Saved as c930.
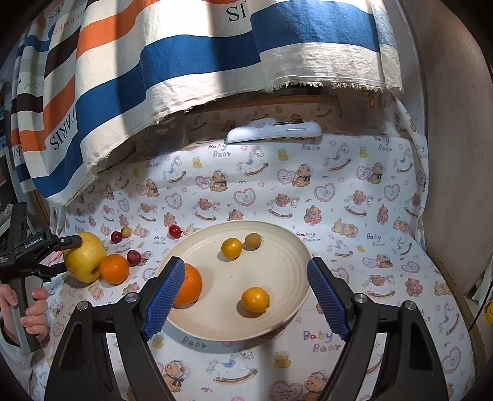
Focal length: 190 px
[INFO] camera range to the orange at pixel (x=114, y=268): 8.7 inches
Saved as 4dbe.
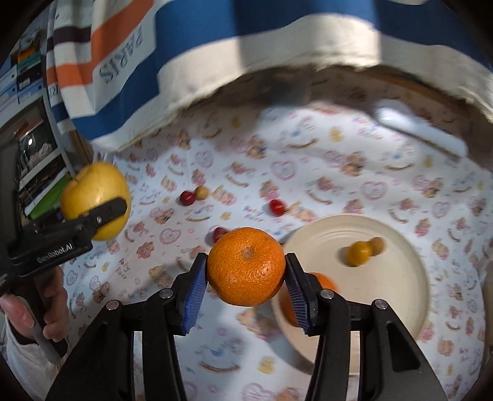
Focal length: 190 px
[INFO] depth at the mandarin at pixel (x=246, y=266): 4.1 inches
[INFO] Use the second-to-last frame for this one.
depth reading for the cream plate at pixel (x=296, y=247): 9.6 inches
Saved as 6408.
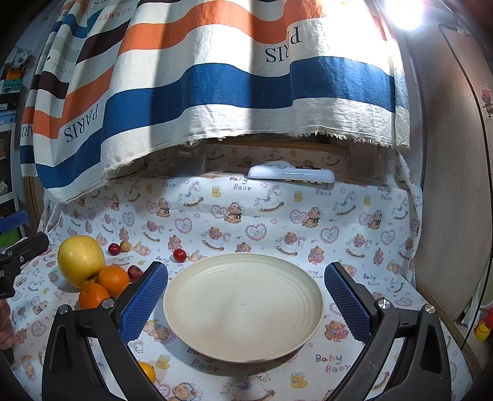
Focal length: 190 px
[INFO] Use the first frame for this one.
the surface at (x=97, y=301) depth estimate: 7.8 inches
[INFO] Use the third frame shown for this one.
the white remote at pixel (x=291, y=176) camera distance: 11.3 inches
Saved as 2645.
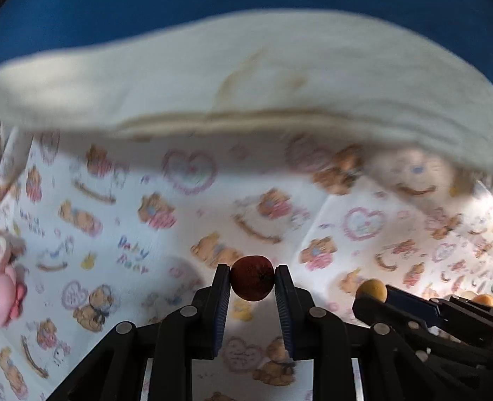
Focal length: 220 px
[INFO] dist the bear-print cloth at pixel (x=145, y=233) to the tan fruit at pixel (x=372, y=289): 6.9 inches
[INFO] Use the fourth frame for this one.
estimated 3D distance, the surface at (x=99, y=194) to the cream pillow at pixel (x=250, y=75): 5.8 inches
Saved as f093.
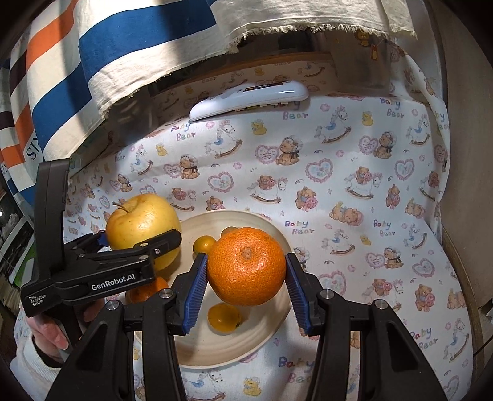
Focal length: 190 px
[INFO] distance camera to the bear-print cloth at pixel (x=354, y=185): 8.7 inches
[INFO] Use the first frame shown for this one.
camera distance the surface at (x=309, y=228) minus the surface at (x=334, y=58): 6.3 inches
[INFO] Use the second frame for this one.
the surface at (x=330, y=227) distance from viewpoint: 9.0 inches
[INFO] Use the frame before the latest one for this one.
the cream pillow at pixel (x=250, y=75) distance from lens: 2.2 inches
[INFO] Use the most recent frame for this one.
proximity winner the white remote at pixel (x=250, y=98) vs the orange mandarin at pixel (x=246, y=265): The orange mandarin
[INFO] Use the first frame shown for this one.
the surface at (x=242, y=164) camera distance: 11.0 inches
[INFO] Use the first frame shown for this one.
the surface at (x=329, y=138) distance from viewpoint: 9.7 inches
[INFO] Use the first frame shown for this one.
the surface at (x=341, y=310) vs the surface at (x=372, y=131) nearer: The surface at (x=341, y=310)
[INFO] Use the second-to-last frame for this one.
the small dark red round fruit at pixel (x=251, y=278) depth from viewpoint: 4.4 inches
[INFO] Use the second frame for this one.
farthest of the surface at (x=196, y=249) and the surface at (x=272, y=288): The surface at (x=196, y=249)
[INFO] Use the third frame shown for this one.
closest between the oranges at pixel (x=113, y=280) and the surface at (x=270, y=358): The surface at (x=270, y=358)
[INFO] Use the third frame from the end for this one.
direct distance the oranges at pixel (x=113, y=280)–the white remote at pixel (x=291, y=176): 12.1 inches
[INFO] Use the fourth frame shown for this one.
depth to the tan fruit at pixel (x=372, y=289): 4.8 inches
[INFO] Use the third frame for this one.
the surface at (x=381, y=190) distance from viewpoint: 11.0 inches
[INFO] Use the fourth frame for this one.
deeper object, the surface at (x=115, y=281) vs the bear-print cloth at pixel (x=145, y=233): The bear-print cloth at pixel (x=145, y=233)
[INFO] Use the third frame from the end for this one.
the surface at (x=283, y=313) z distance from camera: 8.1 inches
